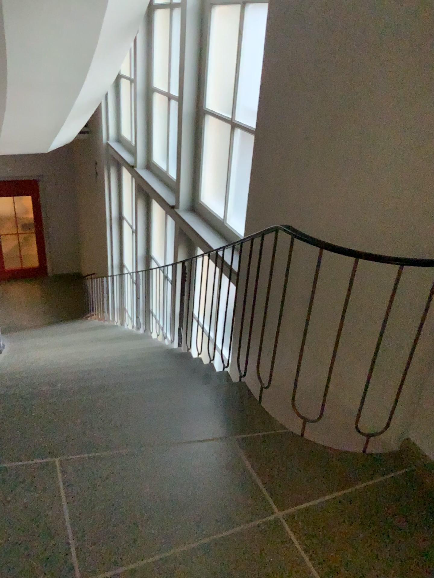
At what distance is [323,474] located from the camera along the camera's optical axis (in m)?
1.97

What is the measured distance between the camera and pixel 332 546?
1693mm

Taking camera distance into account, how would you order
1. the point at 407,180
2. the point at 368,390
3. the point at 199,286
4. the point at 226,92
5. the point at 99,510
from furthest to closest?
the point at 226,92, the point at 199,286, the point at 368,390, the point at 407,180, the point at 99,510

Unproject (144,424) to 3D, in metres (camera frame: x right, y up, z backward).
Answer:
(-0.32, -0.63, -2.16)

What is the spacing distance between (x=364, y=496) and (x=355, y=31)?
1.95m

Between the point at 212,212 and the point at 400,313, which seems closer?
the point at 400,313

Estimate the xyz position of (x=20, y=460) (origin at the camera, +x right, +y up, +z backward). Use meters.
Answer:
(-0.78, -0.71, -1.92)

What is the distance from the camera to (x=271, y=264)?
235 centimetres

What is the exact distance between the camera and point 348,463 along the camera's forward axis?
205 cm

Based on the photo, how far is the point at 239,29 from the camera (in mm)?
3949

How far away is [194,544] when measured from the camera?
5.45 feet

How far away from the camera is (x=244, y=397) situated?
242cm

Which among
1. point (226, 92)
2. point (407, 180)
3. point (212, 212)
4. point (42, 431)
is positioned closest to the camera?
point (407, 180)

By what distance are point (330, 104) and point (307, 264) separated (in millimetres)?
844

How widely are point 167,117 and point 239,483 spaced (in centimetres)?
382

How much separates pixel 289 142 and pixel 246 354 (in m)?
1.23

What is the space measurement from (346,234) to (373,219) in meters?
0.21

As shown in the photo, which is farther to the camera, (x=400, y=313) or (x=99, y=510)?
(x=400, y=313)

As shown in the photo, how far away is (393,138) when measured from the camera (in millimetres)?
1983

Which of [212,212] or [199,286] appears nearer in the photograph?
[199,286]

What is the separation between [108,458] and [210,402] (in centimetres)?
57

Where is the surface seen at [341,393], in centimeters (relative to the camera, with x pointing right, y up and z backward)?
(64, -57, -248)

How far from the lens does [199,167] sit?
472cm
